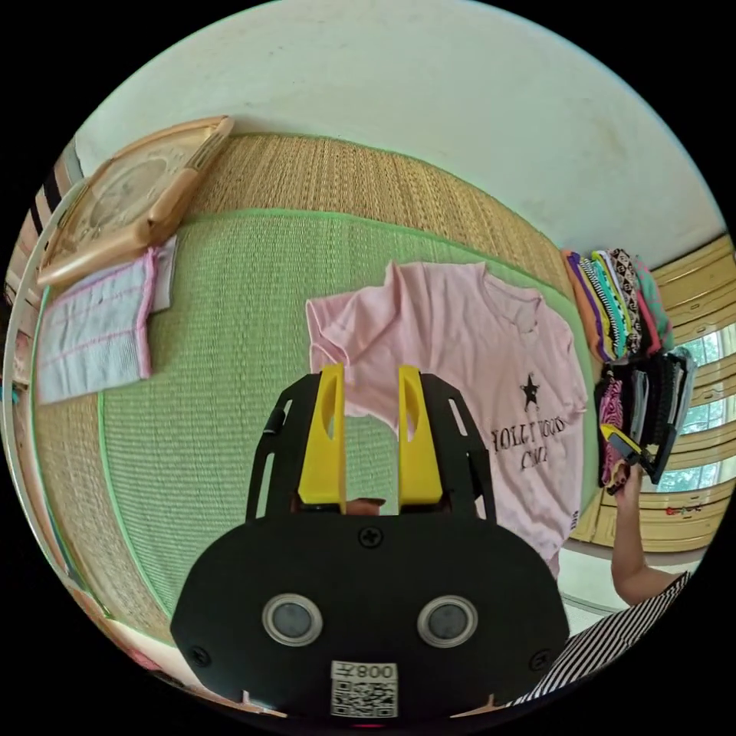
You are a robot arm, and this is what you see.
Prompt: Please compare the surface at (x=529, y=320) and the surface at (x=203, y=323) and say which is nearer to the camera. Use a full sentence.
Response: For the surface at (x=529, y=320) versus the surface at (x=203, y=323), closer to the camera is the surface at (x=203, y=323).

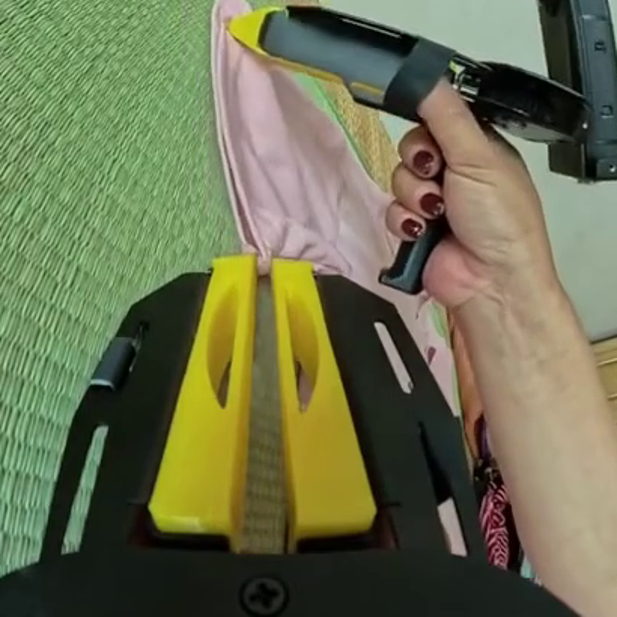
Prompt: Please compare the surface at (x=422, y=29) and the surface at (x=21, y=599) and say which is nearer to the camera. Use a full sentence.
Response: For the surface at (x=422, y=29) versus the surface at (x=21, y=599), closer to the camera is the surface at (x=21, y=599).

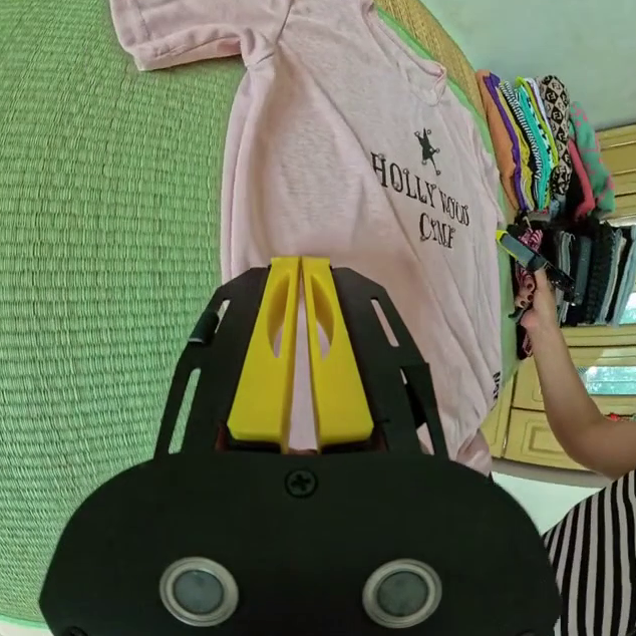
Prompt: Please compare the surface at (x=345, y=90) and the surface at (x=501, y=154) and say which is nearer to the camera. Use a full sentence.
Response: For the surface at (x=345, y=90) versus the surface at (x=501, y=154), closer to the camera is the surface at (x=345, y=90).

